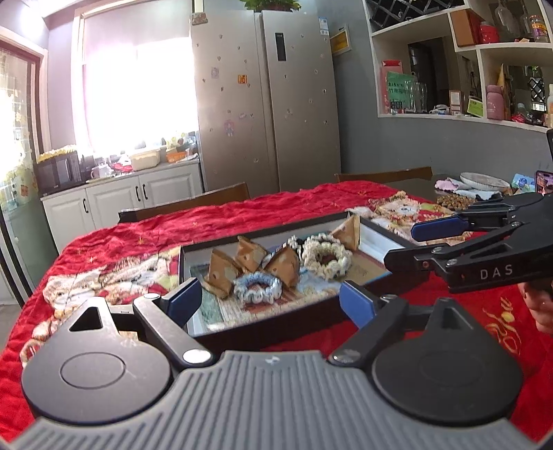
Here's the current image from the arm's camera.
Operator: Checking: how far is point (254, 94) from my camera right now?
1. 1.40 meters
2. 2.77 meters
Robot: 1.
Operator: Looking at this photo, what's the depth of point (139, 81)?
1. 3.49 meters
2. 1.80 meters
Robot: 2.
Operator: How far off is point (369, 160) from whoever took this picture?
1. 1.51 meters
2. 0.77 meters
Robot: 1.
Operator: How far off is point (100, 275) from whoever took this picture?
1. 0.66 meters
2. 0.39 meters
Robot: 2.
Operator: I'd like the distance from the camera to point (105, 35).
1. 2.32 meters
2. 1.51 meters
Robot: 2.
